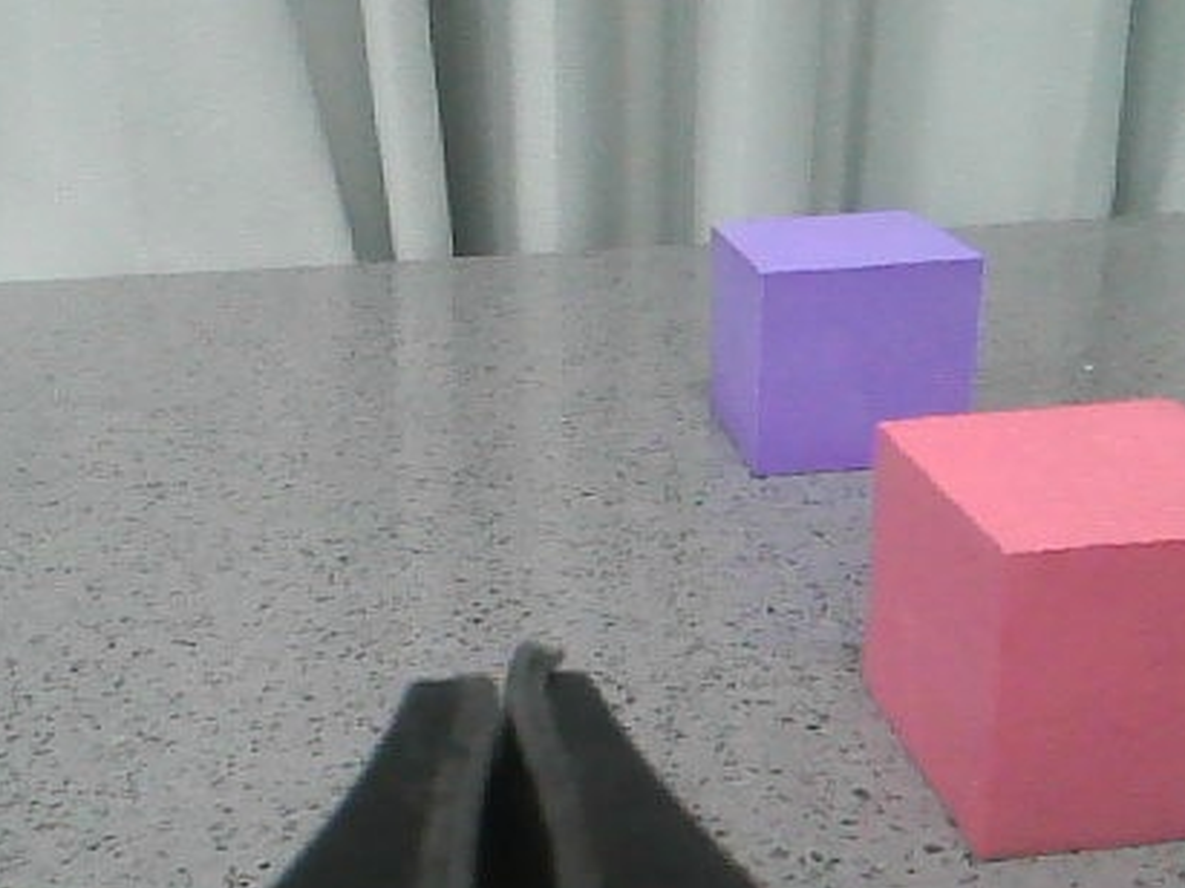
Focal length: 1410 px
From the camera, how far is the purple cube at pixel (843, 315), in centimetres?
Looks like 38.1 centimetres.

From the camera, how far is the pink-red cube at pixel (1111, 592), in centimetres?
Looks like 22.4 centimetres.

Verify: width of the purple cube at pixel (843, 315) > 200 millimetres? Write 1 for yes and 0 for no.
0

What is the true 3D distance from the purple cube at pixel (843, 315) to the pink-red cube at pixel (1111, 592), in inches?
~6.6 inches

